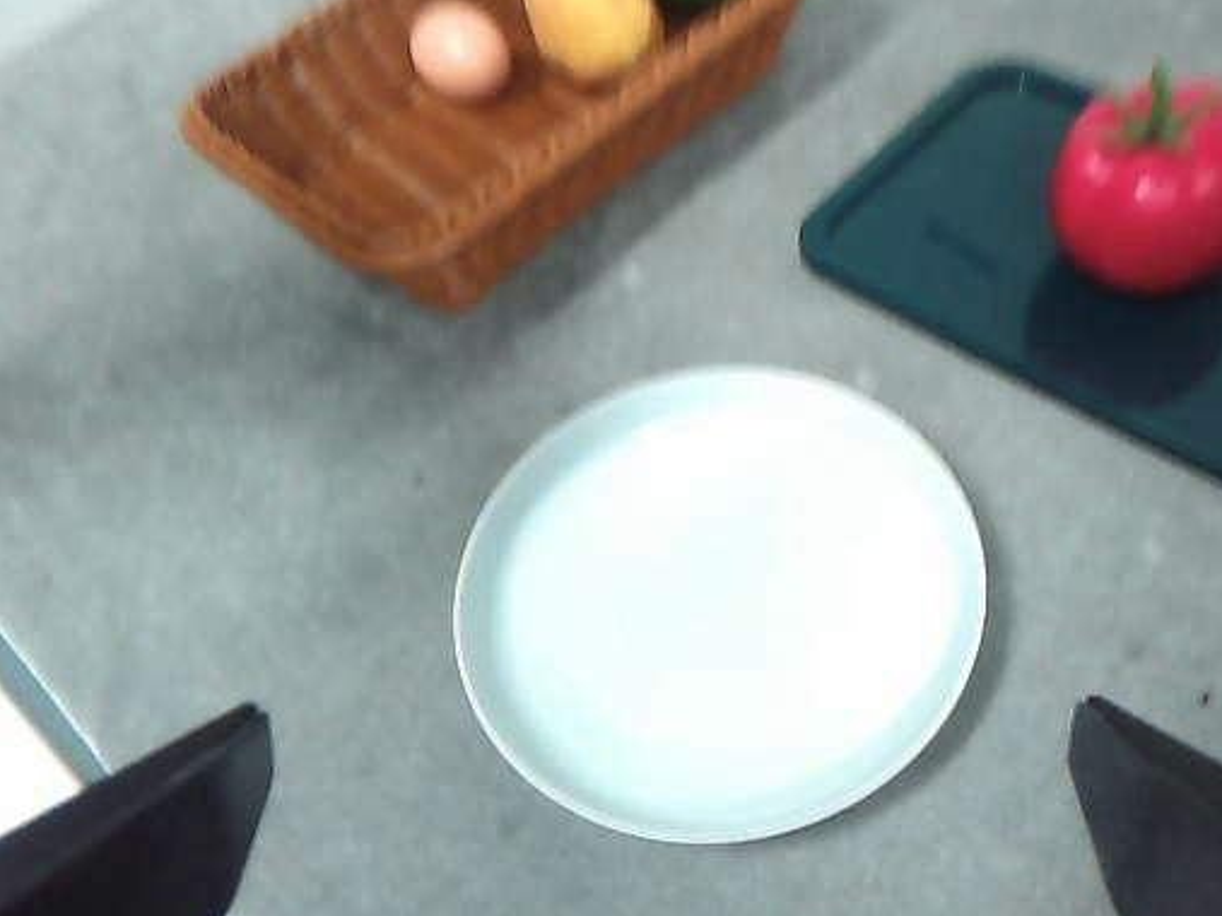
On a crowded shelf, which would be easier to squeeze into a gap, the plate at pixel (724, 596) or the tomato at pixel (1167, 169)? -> The tomato
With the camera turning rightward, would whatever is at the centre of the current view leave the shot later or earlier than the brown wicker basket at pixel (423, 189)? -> Later
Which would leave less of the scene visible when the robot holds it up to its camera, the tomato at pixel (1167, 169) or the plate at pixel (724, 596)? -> The plate
